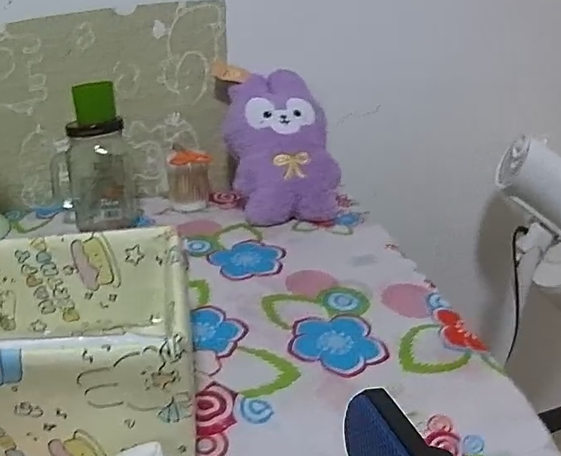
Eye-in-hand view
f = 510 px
Need depth of the point at (374, 265) from the camera. Answer in cm. Round it. -> 54cm
Need depth of the point at (380, 150) from the camera. Answer in cm. Round it. -> 80cm
Need depth of the point at (202, 136) from the camera. Answer in cm. Round it. -> 73cm
Need depth of the point at (404, 312) from the camera. Answer in cm. Round it. -> 45cm
Need depth of the point at (247, 15) from the camera. Answer in cm. Round it. -> 68cm
Need depth of the point at (257, 106) from the camera. Answer in cm. Round it. -> 66cm
I'd like the distance from the camera to the point at (488, 354). Answer in cm. Round it. -> 39cm
